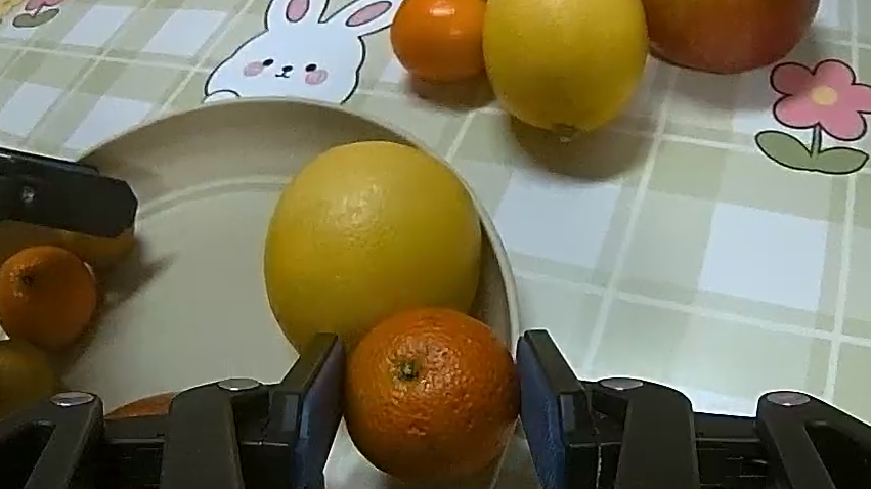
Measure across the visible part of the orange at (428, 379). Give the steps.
Physical size ~ 3.1 cm
Edges: (426, 308), (433, 479)
Size in the image = sqrt((433 - 426)**2 + (479 - 308)**2) = 171 px
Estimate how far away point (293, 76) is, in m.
0.32
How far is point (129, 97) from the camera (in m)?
0.34
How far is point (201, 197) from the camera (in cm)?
27.7
